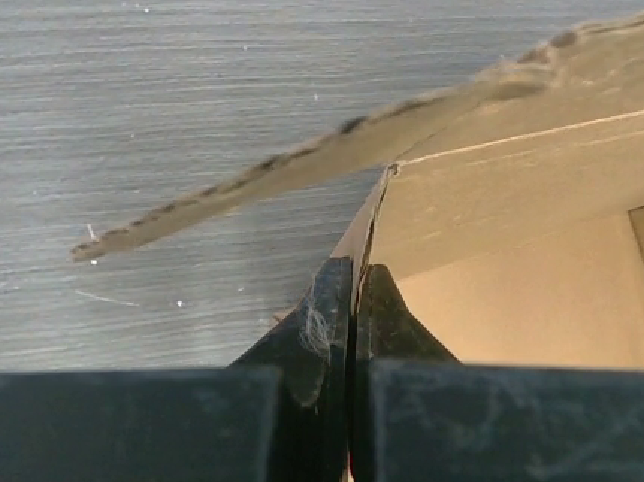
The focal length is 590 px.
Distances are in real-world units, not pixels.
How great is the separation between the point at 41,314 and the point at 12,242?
0.045 m

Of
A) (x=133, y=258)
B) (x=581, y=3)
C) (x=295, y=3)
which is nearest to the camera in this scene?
(x=133, y=258)

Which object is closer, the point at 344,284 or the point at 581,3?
the point at 344,284

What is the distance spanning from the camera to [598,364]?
0.377 meters

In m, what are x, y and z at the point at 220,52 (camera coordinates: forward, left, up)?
(0.373, 0.065, 0.121)

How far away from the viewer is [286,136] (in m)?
0.374

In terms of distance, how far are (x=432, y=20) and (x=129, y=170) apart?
225mm

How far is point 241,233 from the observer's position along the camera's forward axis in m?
0.366

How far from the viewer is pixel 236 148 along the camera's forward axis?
370 mm

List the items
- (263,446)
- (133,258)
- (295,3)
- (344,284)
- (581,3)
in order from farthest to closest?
(581,3)
(295,3)
(133,258)
(344,284)
(263,446)

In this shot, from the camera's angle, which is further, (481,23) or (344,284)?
(481,23)

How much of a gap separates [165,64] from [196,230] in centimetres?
10.7

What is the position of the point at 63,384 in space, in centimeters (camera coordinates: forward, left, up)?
(3.6, 1.5, -0.9)

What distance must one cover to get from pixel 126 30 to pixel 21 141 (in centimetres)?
9.2

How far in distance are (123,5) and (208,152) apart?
0.359ft

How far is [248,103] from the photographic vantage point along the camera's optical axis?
0.373m

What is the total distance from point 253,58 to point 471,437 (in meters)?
0.370

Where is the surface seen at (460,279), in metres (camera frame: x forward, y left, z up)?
(0.369, -0.088, -0.024)

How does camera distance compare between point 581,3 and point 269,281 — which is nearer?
point 269,281

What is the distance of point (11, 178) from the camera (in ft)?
1.153

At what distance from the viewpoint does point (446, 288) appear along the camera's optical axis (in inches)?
14.46

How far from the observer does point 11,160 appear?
13.87 inches

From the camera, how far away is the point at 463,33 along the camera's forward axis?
1.297ft
